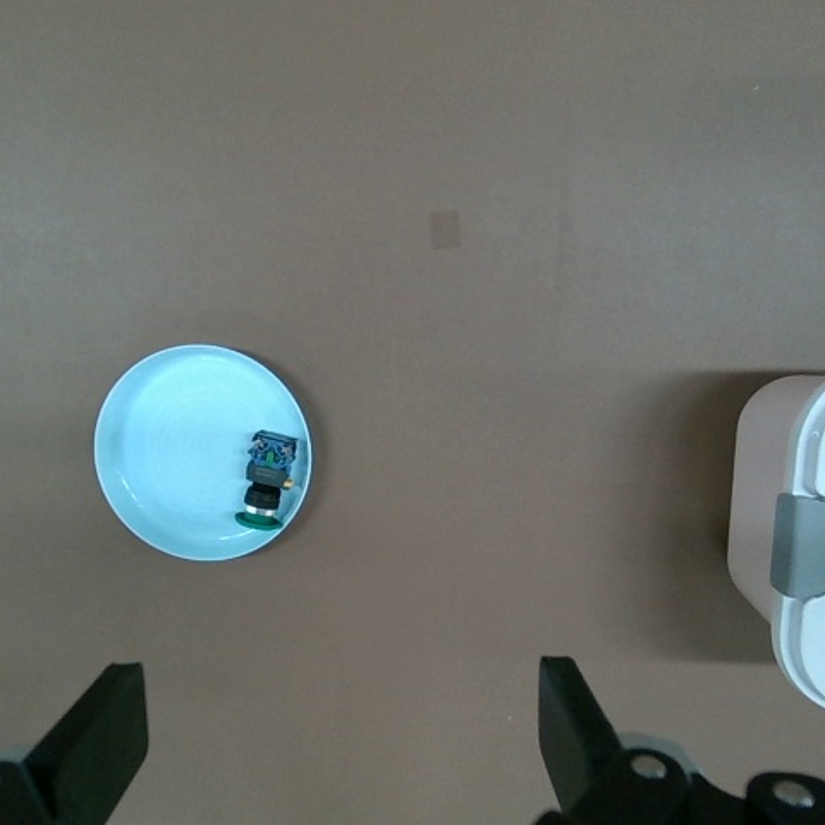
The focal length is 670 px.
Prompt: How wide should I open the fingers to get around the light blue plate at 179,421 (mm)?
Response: 181 mm

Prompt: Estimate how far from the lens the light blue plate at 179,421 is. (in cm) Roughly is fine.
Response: 57 cm

